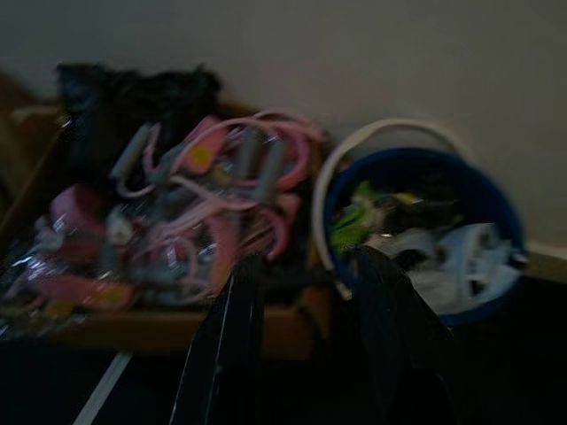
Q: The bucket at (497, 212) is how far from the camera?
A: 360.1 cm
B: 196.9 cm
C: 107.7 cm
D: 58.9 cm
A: D
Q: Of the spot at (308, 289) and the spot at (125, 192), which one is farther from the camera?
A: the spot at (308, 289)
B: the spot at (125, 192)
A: B
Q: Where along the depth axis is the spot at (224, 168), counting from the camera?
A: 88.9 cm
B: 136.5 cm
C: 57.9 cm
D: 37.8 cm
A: C
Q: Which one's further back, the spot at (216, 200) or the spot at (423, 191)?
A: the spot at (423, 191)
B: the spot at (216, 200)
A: A
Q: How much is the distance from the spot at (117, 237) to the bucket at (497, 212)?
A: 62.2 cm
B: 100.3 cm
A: A
